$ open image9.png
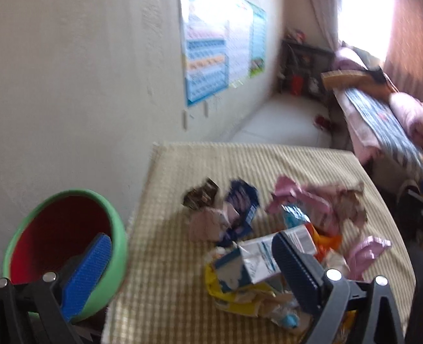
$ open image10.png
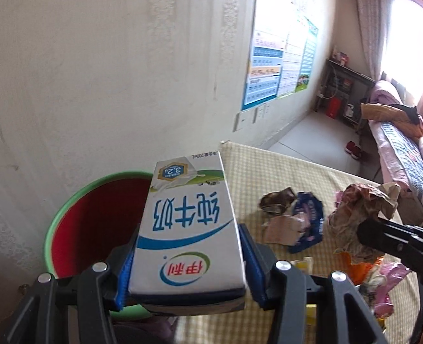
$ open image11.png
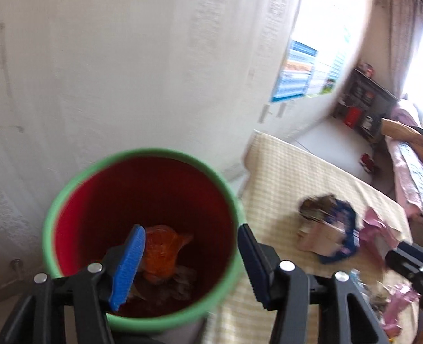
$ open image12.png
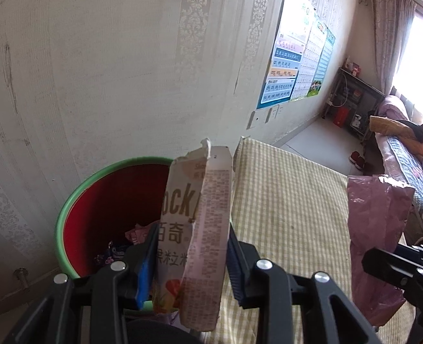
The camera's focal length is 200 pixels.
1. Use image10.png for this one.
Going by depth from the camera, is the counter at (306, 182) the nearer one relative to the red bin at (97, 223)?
No.
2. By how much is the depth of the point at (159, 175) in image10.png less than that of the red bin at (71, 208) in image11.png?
2.9 in.
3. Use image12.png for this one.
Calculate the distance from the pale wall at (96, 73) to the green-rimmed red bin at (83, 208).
9.2 in.
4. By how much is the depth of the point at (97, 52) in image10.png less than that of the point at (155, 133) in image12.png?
7.9 in.
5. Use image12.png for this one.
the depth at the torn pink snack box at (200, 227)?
3.9 in.
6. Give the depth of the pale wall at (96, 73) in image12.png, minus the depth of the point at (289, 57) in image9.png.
-70.8 in.
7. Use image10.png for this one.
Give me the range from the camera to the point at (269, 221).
11.2 in.
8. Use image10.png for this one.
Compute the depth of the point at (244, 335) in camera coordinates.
7.0 in.
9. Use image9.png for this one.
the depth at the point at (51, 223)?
10.8 in.
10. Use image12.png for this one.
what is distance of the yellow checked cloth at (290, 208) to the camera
13.3 in.
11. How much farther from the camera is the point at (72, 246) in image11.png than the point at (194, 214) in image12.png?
4.2 in.
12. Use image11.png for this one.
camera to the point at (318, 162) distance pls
16.5 in.
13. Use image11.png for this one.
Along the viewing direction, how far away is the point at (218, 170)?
31.7 in.
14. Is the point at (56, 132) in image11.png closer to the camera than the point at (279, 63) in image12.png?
Yes.
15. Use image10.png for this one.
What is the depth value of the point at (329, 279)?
2.6 in.
